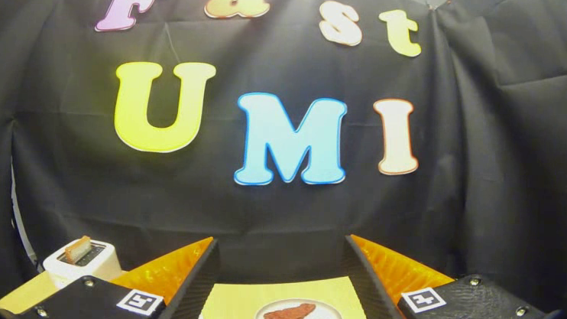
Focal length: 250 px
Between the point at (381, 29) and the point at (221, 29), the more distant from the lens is the point at (381, 29).
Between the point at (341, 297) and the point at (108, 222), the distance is 709 millimetres.
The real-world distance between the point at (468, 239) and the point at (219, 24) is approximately 1241 millimetres.
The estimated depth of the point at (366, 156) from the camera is 787 millimetres.
